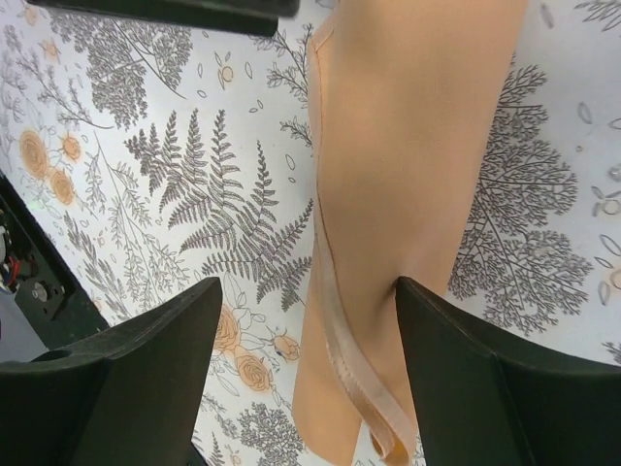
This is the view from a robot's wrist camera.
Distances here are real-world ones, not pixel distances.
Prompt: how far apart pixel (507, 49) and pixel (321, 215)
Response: ~8.5 cm

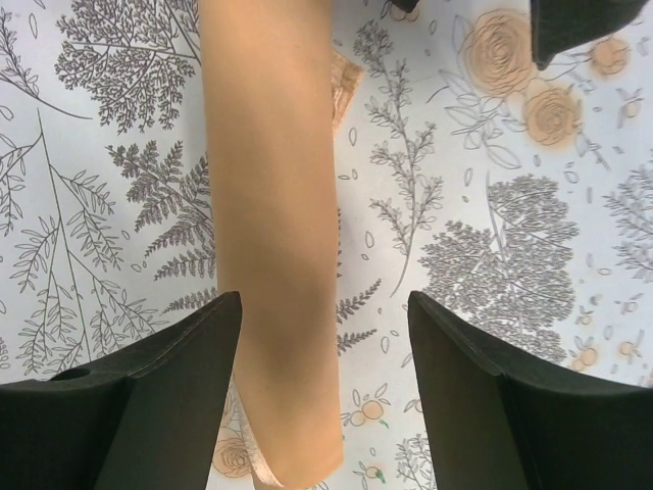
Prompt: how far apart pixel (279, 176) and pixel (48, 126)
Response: ~11.1 cm

